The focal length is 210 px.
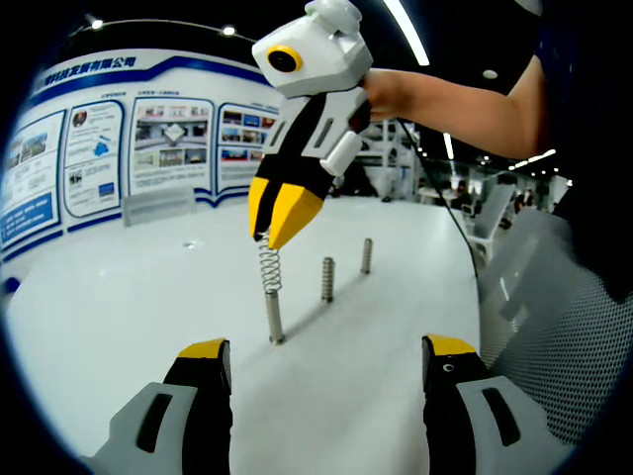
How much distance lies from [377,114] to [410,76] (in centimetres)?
6.0

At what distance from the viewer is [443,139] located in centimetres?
376.1

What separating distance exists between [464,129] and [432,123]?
1.48 inches

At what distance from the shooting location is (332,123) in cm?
12.7

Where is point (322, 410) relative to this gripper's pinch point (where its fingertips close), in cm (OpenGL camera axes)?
(-0.3, -6.5, -0.3)

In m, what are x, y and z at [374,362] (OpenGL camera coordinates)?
(0.048, -0.110, -0.166)

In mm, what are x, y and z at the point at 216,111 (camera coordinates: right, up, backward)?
(-1162, 1445, -1767)

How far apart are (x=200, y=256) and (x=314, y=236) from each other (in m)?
0.30

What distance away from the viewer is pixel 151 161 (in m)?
1.39

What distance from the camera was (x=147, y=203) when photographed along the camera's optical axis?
0.75m

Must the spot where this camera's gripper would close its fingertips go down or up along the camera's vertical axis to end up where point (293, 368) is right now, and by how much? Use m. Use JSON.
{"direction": "down", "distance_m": 0.052}

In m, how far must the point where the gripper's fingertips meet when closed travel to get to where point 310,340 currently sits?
0.09

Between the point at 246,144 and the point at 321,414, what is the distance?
2656 mm

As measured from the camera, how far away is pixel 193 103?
4.985 ft

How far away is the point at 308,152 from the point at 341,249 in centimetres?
34.0

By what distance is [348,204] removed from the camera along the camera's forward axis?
1.26 meters

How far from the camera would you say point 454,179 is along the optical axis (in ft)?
11.58

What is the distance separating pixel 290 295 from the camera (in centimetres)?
27.9

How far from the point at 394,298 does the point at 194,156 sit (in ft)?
7.48

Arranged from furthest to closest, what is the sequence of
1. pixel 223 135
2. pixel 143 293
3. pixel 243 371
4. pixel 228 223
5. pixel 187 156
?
1. pixel 223 135
2. pixel 187 156
3. pixel 228 223
4. pixel 143 293
5. pixel 243 371

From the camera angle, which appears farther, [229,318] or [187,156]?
[187,156]

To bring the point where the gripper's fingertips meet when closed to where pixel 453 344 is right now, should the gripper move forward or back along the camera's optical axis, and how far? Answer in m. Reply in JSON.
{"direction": "back", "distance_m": 0.035}

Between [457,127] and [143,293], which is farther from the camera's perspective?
[143,293]

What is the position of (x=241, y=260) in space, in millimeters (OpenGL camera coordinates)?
(-154, -35, -385)

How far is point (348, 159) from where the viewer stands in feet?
0.43

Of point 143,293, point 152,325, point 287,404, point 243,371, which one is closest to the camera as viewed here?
point 287,404

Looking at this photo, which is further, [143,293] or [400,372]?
[143,293]
